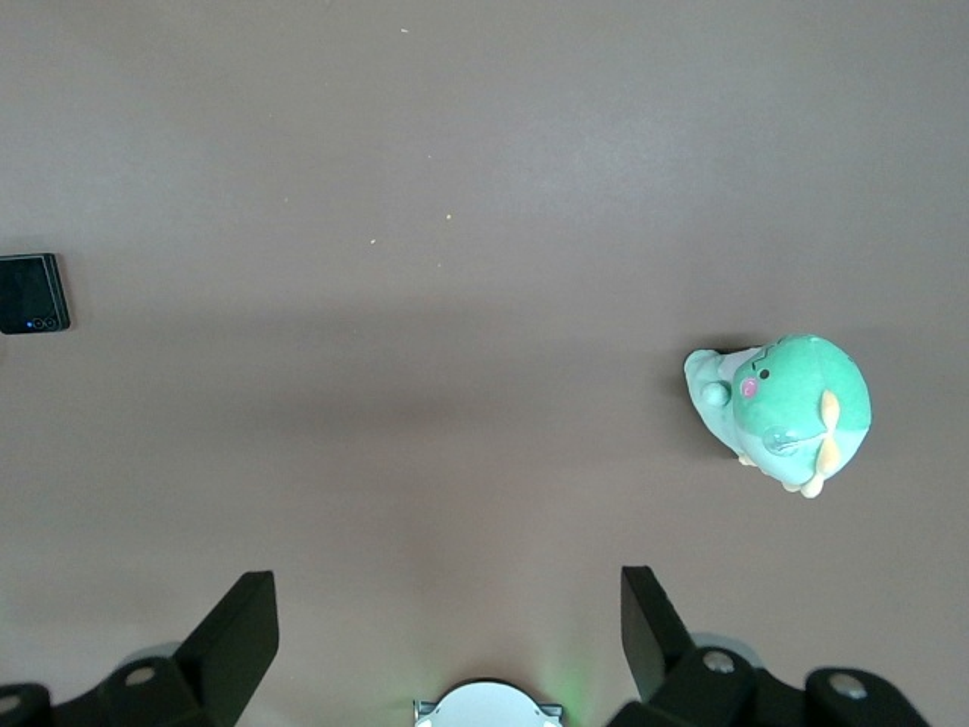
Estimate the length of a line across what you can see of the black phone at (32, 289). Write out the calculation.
Physical size ≈ 8.4 cm
Opposite edges: (31, 255), (35, 332)
Size in the image = √((35 − 31)² + (332 − 255)²) = 77 px
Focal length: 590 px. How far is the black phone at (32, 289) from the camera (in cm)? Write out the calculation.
Depth = focal length × physical size / size in the image = 590 × 8.4 / 77 = 64.4 cm
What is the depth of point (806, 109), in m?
0.556
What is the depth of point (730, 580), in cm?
68.2
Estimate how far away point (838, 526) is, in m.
0.659
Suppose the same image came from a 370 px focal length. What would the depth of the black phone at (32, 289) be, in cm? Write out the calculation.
Depth = focal length × physical size / size in the image = 370 × 8.4 / 77 = 40.4 cm
